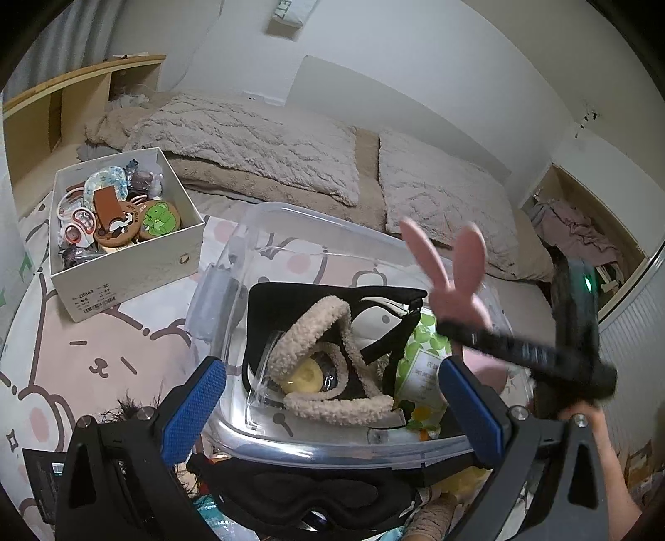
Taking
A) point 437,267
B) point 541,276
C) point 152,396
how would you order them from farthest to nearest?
point 541,276, point 152,396, point 437,267

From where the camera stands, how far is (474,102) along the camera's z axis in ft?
2.496

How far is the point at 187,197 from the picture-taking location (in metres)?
0.369

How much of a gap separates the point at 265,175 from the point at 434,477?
0.687m

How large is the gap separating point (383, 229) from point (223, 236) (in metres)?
0.448

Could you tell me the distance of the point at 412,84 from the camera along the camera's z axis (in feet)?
2.408

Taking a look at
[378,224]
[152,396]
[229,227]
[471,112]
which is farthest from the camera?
[471,112]

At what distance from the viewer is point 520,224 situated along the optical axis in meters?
1.016

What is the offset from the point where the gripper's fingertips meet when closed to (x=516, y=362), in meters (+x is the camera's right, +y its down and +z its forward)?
(0.124, 0.016, 0.000)

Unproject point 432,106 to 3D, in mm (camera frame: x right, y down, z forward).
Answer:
(421, -737, 801)

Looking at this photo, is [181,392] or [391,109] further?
[391,109]

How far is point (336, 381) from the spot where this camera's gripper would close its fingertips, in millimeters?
212

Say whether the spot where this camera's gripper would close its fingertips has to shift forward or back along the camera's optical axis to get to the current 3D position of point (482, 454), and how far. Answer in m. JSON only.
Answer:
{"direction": "back", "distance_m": 0.068}

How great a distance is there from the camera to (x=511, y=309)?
0.755 metres

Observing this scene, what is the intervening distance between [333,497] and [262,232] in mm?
295

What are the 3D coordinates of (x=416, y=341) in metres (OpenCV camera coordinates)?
(0.116, 0.076, 0.325)

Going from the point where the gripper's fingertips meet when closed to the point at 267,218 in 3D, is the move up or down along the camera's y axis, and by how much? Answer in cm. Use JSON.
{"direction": "up", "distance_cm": 11.0}

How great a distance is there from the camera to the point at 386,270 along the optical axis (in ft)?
1.999

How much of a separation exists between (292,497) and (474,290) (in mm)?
251

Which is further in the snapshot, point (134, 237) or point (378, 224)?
point (378, 224)

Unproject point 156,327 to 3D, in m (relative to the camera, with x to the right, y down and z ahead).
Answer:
(-0.267, 0.065, 0.325)

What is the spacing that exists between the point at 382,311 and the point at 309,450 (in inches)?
16.14

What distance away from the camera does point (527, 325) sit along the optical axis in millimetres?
736

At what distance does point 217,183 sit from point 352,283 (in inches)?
16.10

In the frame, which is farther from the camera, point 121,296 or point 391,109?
point 391,109

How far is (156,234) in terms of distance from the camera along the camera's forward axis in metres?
0.363

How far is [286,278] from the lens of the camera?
1.587 feet
